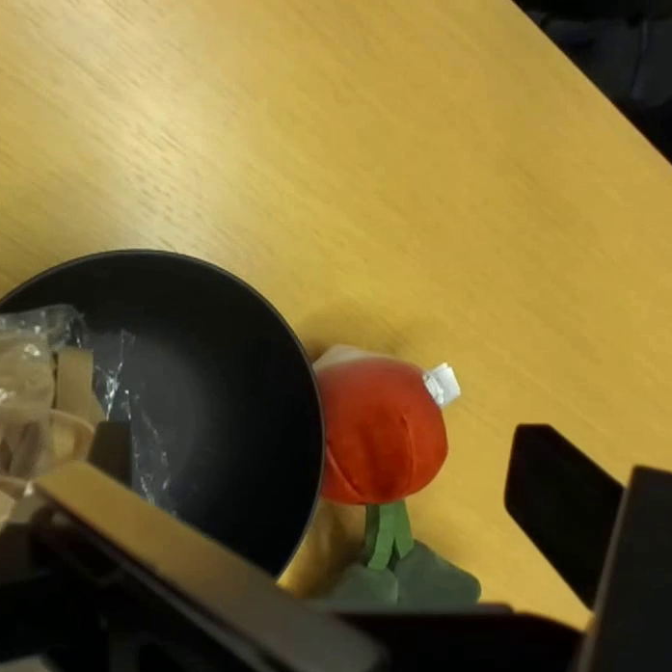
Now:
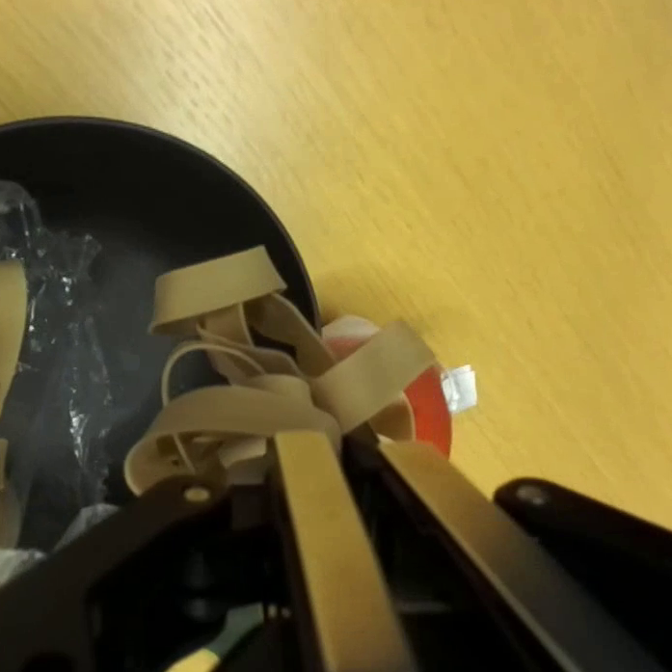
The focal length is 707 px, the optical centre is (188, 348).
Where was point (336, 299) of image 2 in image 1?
[321, 335]
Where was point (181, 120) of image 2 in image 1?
[162, 225]
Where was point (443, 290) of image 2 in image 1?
[409, 306]
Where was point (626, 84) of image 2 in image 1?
[513, 105]
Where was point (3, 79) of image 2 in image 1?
[18, 228]
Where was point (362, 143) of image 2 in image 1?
[310, 205]
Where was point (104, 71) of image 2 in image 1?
[94, 202]
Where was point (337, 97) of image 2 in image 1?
[281, 175]
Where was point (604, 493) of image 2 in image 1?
[602, 445]
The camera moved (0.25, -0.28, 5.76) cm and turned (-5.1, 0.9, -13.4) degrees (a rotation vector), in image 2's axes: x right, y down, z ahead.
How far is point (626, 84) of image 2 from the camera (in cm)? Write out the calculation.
Match in image 1: (513, 105)
Lens distortion: small
Without the rotation = (513, 105) rotated by (5.1, -0.9, 13.4) degrees = (565, 119)
Disparity in x = 565 - 626 = -61 px
Pixels from centre = 565 - 188 = 377 px
Depth = (focal length × move right - pixels from centre × move ahead) / disparity = (707 × 0.25 - 377 × 5.76) / (-61) = (176.75 - 2171.52) / (-61) = -1994.77 / (-61) = 32.7 cm
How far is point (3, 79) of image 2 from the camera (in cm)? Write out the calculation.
Match in image 1: (18, 228)
Lens distortion: small
Without the rotation = (18, 228) rotated by (5.1, -0.9, 13.4) degrees = (43, 123)
Disparity in y = 123 - 79 = 44 px
Pixels from centre = 123 - 348 = -225 px
Depth = (focal length × move down - pixels from centre × move ahead) / disparity = (707 × (-0.28) - (-225) × 5.76) / 44 = (-197.96 - (-1296)) / 44 = 1098.04 / 44 = 25.0 cm
